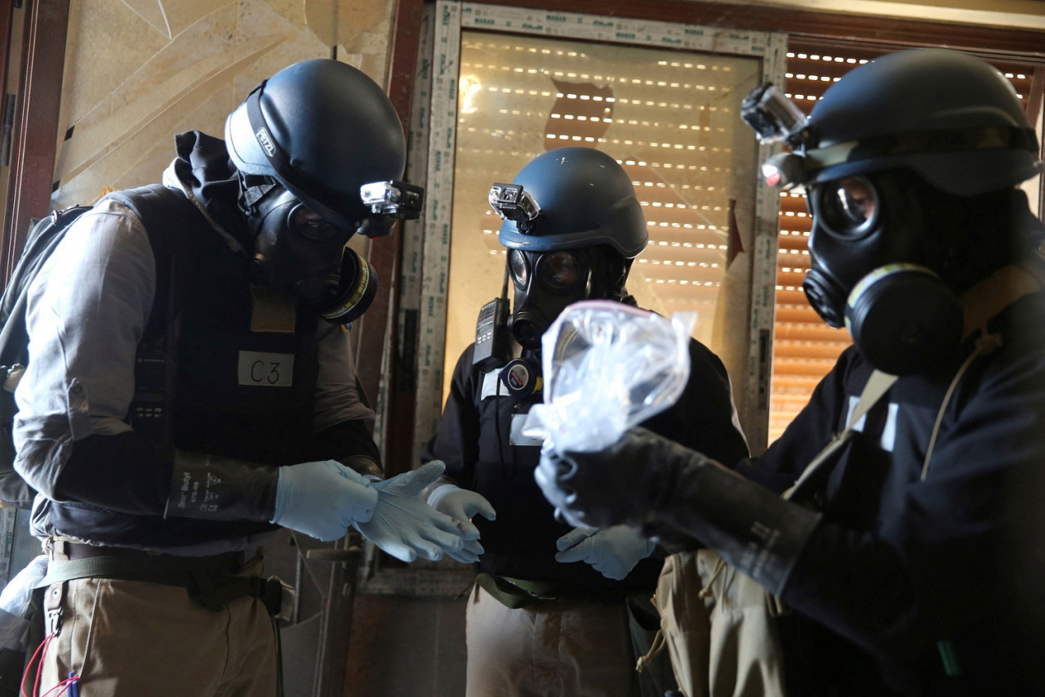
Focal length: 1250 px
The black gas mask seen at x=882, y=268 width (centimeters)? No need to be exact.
16 cm
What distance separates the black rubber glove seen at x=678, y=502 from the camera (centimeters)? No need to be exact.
Roughly 129 cm from the viewpoint.
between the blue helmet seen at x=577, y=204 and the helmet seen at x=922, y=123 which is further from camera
The blue helmet is further away.
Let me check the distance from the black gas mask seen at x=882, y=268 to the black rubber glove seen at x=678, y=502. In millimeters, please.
I'd say 339 mm.
